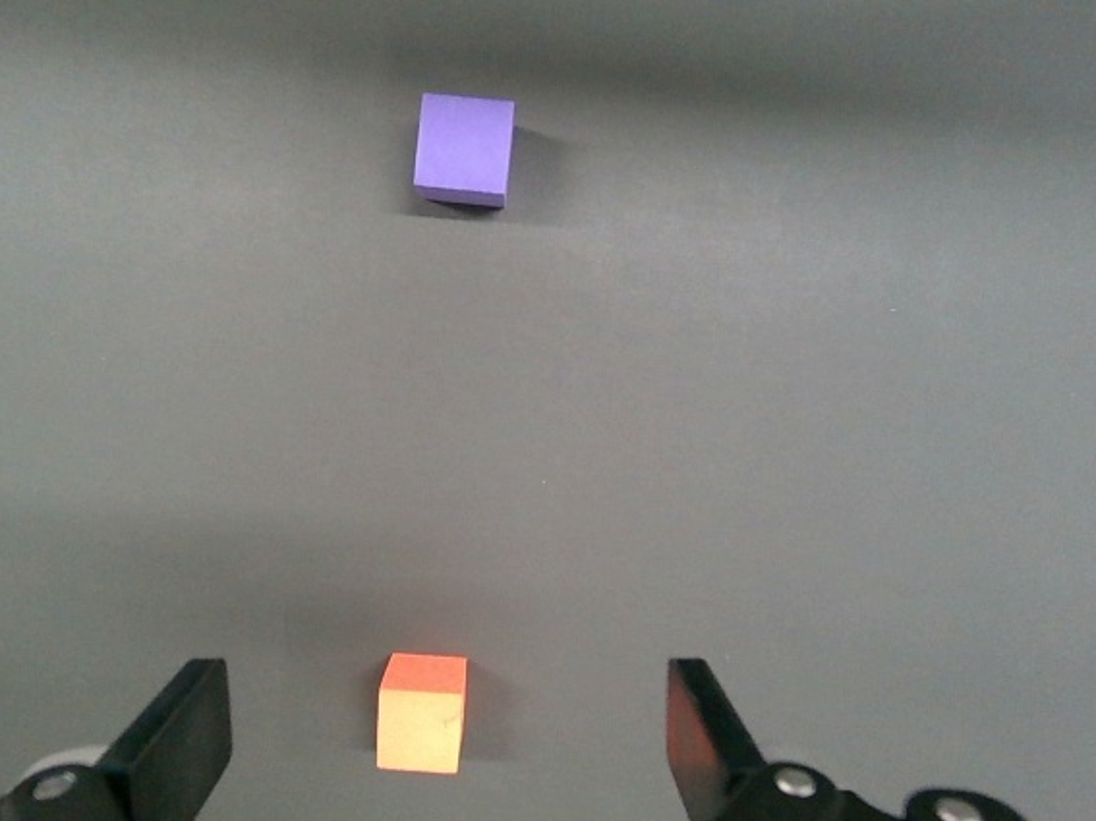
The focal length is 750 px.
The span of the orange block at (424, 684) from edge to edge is 60 mm.
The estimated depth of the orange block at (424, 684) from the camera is 551 mm.
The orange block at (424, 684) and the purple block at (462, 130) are 393 mm apart.
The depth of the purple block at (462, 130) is 496 mm.
